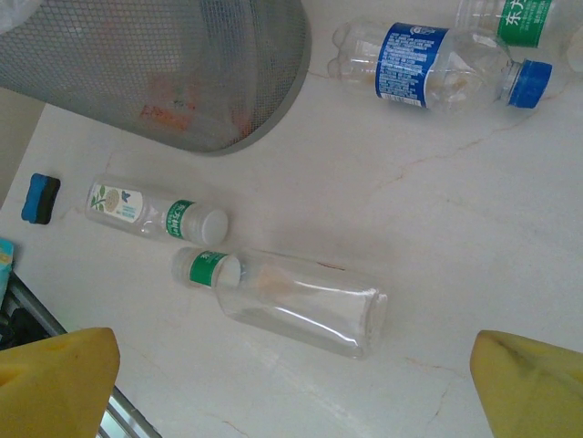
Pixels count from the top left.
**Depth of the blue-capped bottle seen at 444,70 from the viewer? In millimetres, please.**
About 251 mm.

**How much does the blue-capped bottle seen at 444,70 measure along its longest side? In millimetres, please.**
About 150 mm.

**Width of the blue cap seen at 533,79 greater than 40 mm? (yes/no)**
No.

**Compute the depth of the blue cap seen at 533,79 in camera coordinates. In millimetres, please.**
About 239 mm.

